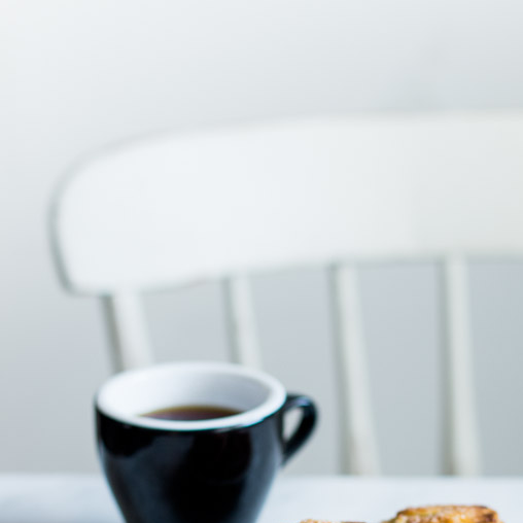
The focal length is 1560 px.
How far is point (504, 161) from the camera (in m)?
0.90
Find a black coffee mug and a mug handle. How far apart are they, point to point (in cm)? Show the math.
Black coffee mug: at (195, 458), depth ≈ 67.6 cm
Mug handle: at (302, 424), depth ≈ 73.9 cm
Offset across the image ≈ 4.9 cm
Depth offset = 73.9 - 67.6 = 6.3 cm
Total distance = √(offset across the image² + depth offset²) = √(4.9² + 6.3²) = 8.0 cm
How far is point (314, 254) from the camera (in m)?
0.91
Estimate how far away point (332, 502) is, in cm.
77.8
